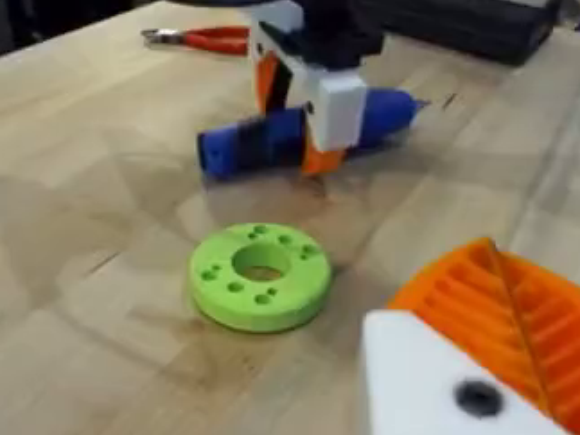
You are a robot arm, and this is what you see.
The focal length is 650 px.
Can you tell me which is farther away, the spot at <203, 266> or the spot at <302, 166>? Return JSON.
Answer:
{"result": "spot at <302, 166>"}
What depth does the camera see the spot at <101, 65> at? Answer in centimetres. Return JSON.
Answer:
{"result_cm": 69.9}
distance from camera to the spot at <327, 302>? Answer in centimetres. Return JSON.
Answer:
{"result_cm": 41.7}
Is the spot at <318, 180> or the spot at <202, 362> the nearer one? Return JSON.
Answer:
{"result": "spot at <202, 362>"}
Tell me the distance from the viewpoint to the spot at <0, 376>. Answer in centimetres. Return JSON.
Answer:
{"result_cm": 35.7}
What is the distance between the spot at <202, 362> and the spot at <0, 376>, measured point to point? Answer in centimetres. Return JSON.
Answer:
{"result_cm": 10.5}
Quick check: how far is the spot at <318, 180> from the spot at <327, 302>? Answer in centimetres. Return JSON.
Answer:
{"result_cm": 14.8}
